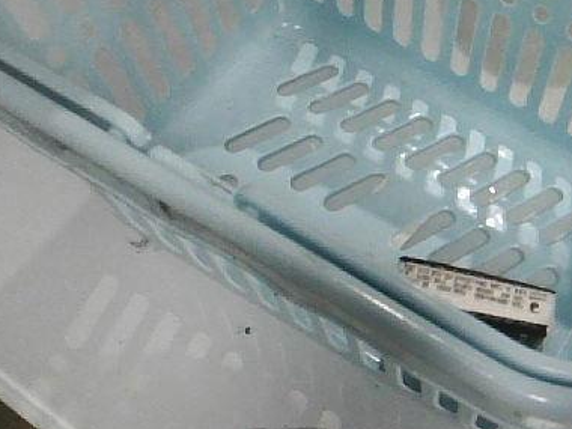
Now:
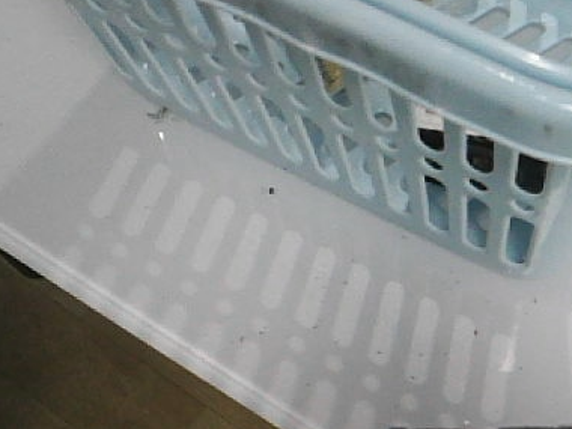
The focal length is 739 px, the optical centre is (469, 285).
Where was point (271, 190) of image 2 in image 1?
[247, 329]
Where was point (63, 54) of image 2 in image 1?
[51, 174]
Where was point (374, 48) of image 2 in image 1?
[355, 317]
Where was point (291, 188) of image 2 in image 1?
[267, 329]
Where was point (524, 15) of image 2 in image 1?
[510, 163]
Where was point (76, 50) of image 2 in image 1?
[64, 169]
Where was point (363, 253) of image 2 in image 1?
[335, 400]
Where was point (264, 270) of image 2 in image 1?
[234, 413]
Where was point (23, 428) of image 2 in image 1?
out of view
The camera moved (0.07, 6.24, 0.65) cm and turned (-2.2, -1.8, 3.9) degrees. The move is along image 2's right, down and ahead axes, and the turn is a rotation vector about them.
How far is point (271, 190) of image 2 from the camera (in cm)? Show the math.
Match in image 1: (247, 329)
Lens distortion: small
Corrected for the turn = (247, 329) rotated by (2.2, 1.8, -3.9) degrees = (275, 314)
Disparity in y = 314 - 190 = 124 px
Pixels from centre = 314 - 285 = 29 px
Depth = (focal length × move down - pixels from centre × move ahead) / disparity = (739 × 6.24 - 29 × 0.65) / 124 = (4611.36 - 18.85) / 124 = 4592.51 / 124 = 37.0 cm
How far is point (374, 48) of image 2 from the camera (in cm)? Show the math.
Match in image 1: (355, 317)
Lens distortion: small
Corrected for the turn = (355, 317) rotated by (2.2, 1.8, -3.9) degrees = (380, 295)
Disparity in y = 295 - 48 = 247 px
Pixels from centre = 295 - 285 = 10 px
Depth = (focal length × move down - pixels from centre × move ahead) / disparity = (739 × 6.24 - 10 × 0.65) / 247 = (4611.36 - 6.5) / 247 = 4604.86 / 247 = 18.6 cm
